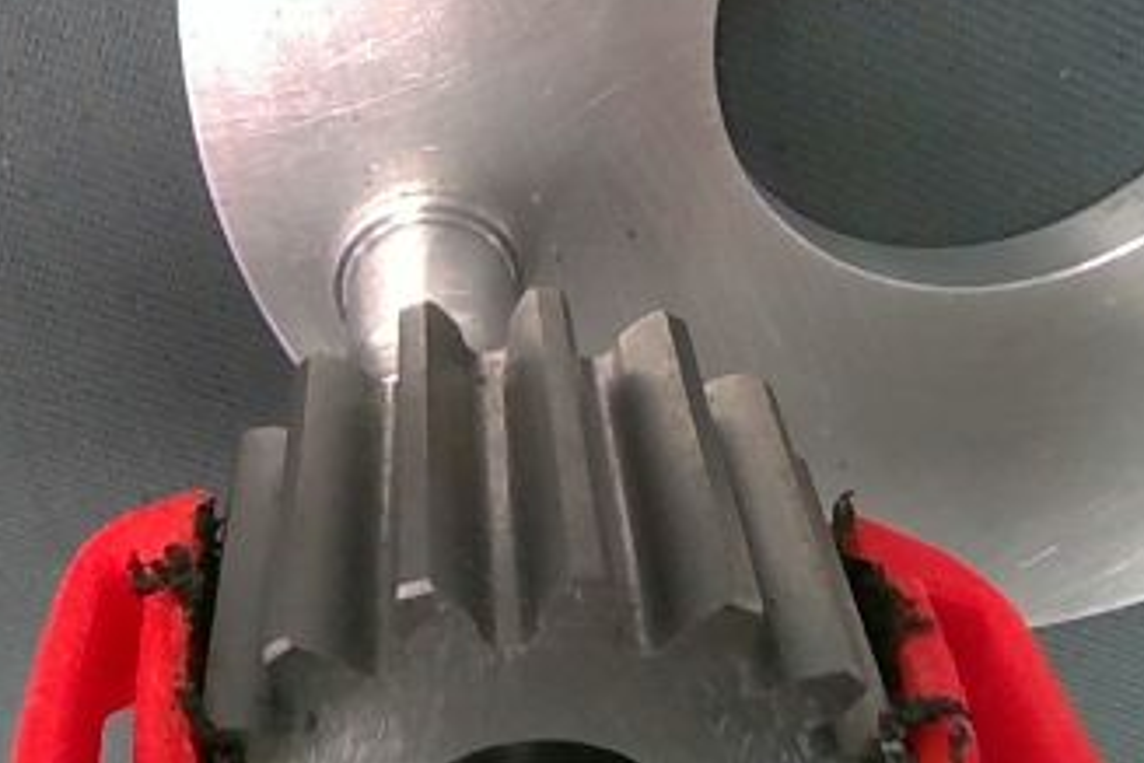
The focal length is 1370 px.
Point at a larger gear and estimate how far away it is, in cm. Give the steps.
Position in the image: (544, 680)
Edges: (208, 688), (852, 598)
Size in pixels = √((852 − 208)² + (688 − 598)²) = 650 px
Real size ≈ 3.7 cm
Distance from the camera = focal length × real size ÷ size in pixels = 1370 × 3.7 ÷ 650 = 7.8 cm
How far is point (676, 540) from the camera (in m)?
0.08
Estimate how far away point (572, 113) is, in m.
0.12
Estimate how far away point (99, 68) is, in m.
0.12
